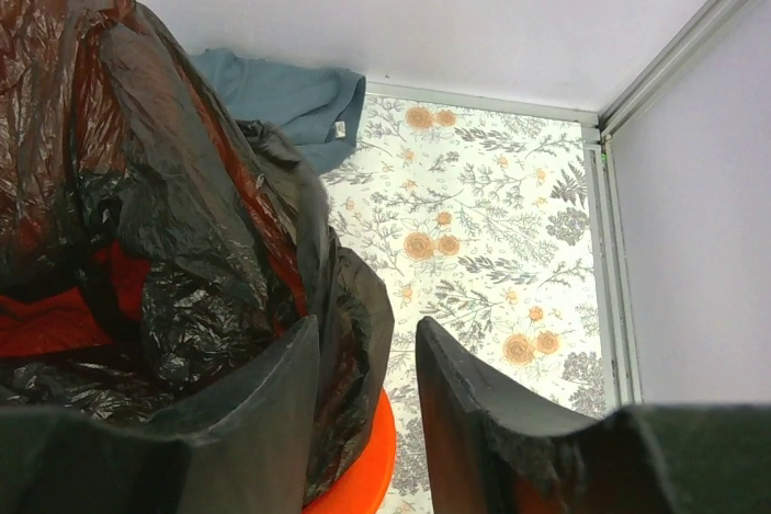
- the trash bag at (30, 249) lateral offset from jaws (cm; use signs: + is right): -18.3
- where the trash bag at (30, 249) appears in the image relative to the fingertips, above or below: above
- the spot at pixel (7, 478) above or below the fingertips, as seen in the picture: below
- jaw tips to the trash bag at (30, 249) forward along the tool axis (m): 0.090
